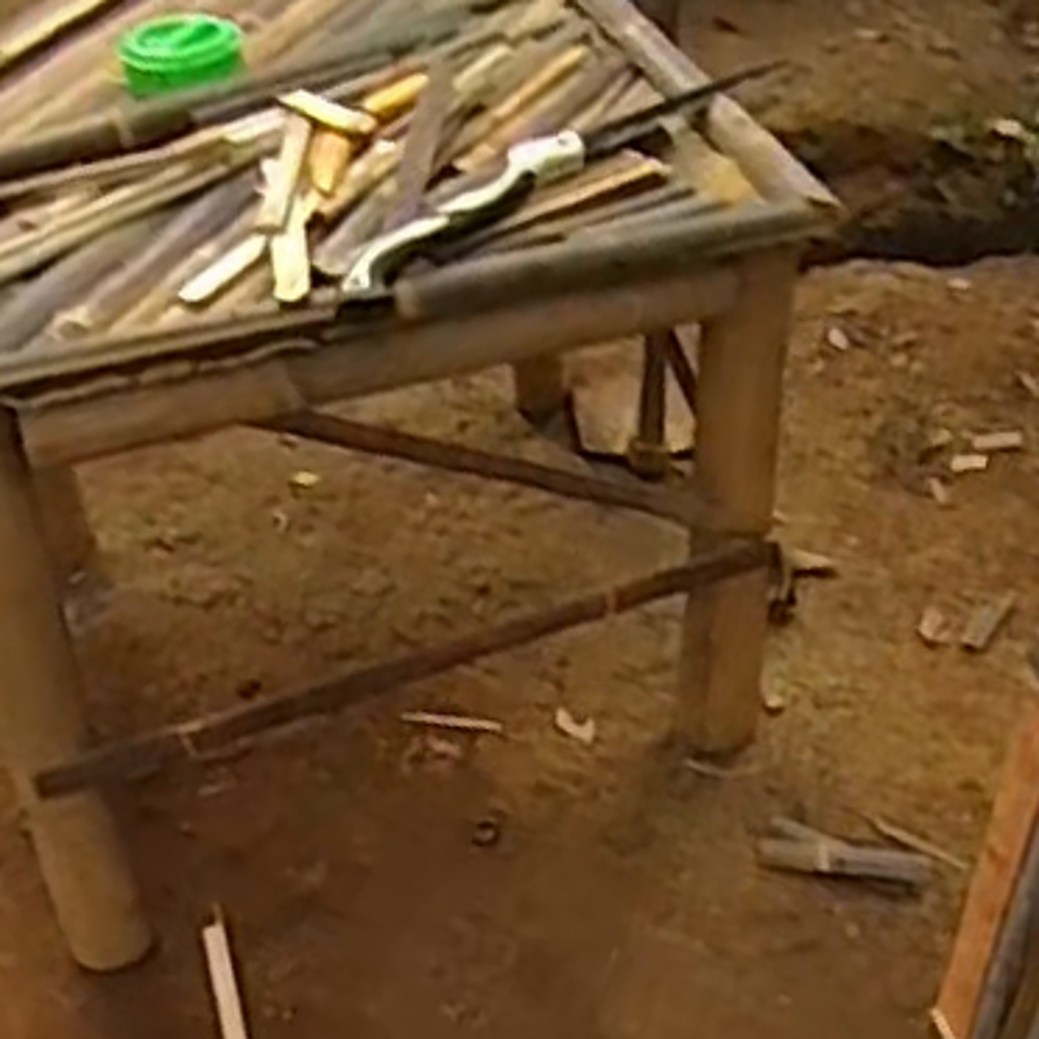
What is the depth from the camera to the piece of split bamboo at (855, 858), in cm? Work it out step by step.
Edge pixels: (758, 838), (930, 883)
Physical size parallel to the image plane ~ 18.5 cm
Size in pixels = sqrt((930 - 758)**2 + (883 - 838)**2) = 178 px
Focal length ~ 1590 px
Distance = focal length * physical size / size in pixels = 1590 * 18.5 / 178 = 165.3 cm
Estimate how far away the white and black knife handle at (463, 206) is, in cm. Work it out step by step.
Edge pixels: (339, 292), (581, 134)
Physical size parallel to the image plane ~ 24.0 cm
Size in pixels = sqrt((581 - 339)**2 + (292 - 134)**2) = 289 px
Distance = focal length * physical size / size in pixels = 1590 * 24.0 / 289 = 132.0 cm
